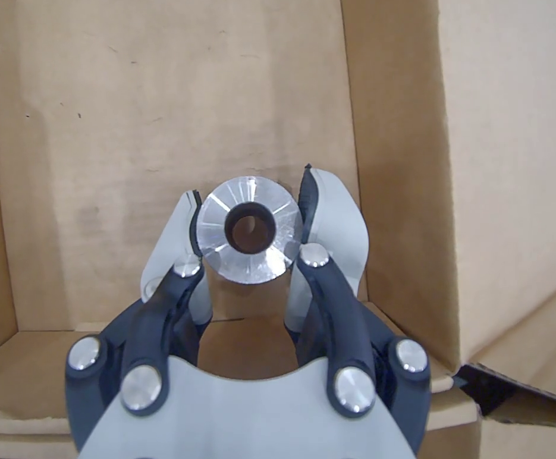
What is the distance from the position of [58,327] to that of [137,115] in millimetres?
129

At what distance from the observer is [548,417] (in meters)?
0.104

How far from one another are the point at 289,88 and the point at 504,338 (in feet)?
0.510

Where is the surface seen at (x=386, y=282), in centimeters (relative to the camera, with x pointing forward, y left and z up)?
(15.1, -5.5, -2.7)

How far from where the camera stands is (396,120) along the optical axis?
12.2cm

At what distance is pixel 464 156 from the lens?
0.332 ft

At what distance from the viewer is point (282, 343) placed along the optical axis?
14.6 cm

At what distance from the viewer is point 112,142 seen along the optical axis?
14.6cm

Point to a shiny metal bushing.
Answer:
[250, 229]

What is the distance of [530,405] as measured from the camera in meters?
0.110

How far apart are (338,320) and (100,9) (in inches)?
7.60

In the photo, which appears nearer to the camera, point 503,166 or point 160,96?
point 503,166

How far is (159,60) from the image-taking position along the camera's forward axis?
14.2 cm

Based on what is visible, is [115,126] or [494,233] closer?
[494,233]

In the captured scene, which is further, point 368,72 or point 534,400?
point 368,72

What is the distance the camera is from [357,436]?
0.186 feet

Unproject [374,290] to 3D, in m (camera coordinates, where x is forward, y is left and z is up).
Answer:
(0.165, -0.053, -0.034)

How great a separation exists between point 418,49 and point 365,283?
123 millimetres
